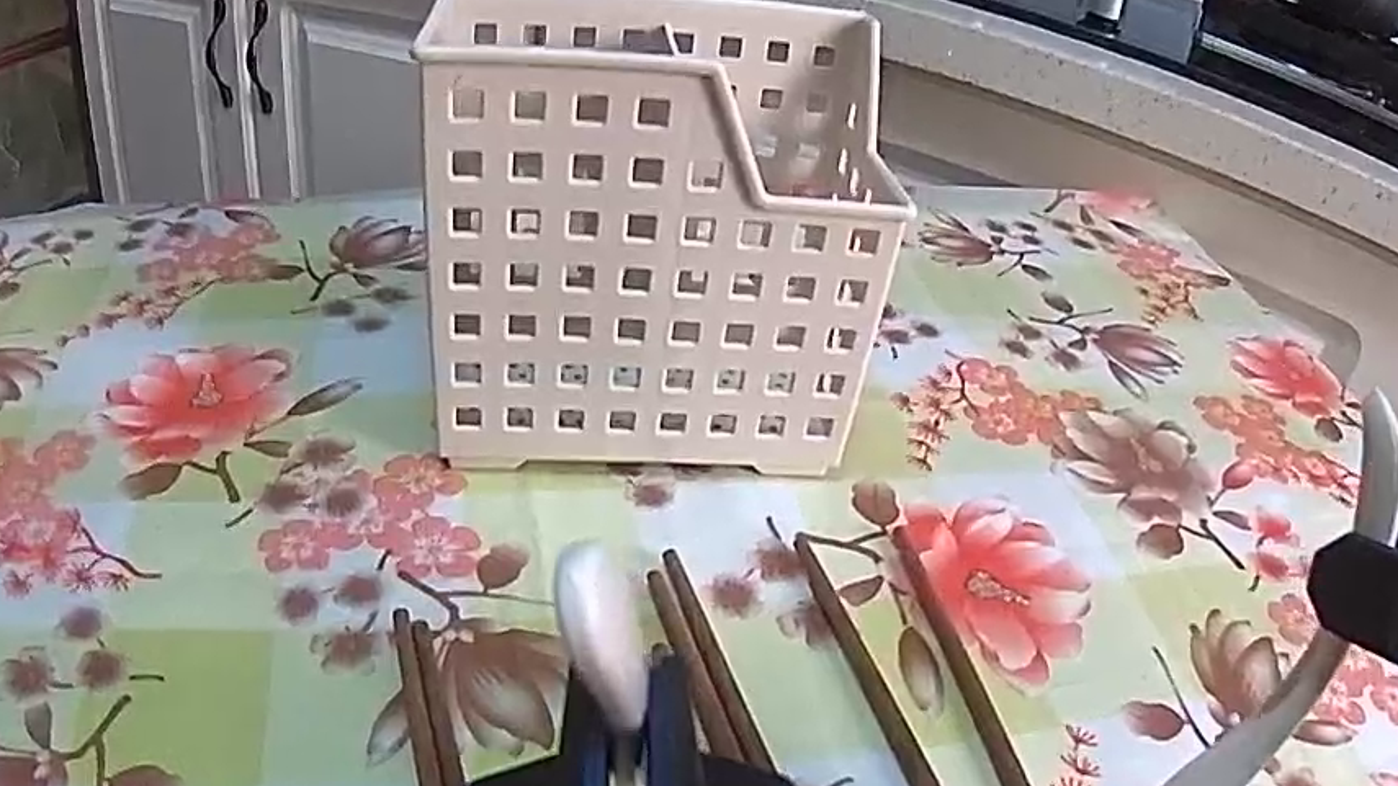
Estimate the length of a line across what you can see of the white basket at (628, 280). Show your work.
True size: about 14.1 cm
Opposite edges: (429, 223), (902, 235)
Size in pixels = sqrt((902 - 429)^2 + (235 - 223)^2) = 473 px
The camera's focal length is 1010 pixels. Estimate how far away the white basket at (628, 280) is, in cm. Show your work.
Depth = focal length * true size / size in pixels = 1010 * 14.1 / 473 = 30.1 cm
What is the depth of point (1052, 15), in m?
0.638
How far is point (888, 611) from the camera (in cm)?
30.8
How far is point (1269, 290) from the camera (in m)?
0.578
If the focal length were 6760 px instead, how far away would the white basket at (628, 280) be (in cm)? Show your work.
Depth = focal length * true size / size in pixels = 6760 * 14.1 / 473 = 201.5 cm
